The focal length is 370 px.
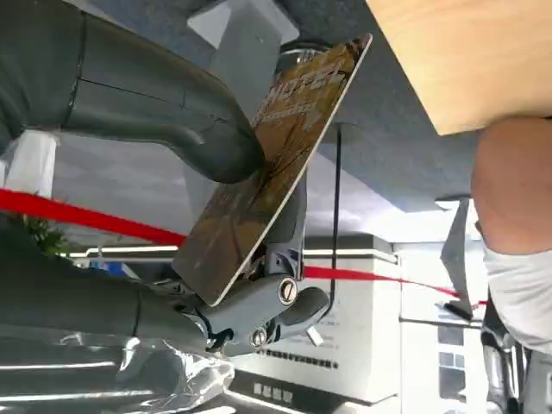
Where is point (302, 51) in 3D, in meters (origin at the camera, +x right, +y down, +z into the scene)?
(0.102, -0.624, 1.506)

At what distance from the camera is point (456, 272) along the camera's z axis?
3152mm

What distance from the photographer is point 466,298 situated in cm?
304.9

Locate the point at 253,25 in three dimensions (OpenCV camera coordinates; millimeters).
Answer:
(-81, -625, 1280)

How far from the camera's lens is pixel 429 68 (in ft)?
1.139

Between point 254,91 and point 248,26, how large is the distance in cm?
22.1

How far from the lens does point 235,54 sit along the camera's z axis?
4.034ft

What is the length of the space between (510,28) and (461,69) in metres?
0.052

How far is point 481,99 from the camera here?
393 mm

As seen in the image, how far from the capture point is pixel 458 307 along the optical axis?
121.59 inches

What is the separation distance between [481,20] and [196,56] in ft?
4.761

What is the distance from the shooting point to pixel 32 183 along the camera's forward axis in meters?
2.444

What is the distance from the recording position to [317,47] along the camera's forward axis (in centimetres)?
148.8

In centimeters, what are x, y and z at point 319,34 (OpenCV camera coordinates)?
(16.2, -65.7, 143.2)

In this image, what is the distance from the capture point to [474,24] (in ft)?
0.960
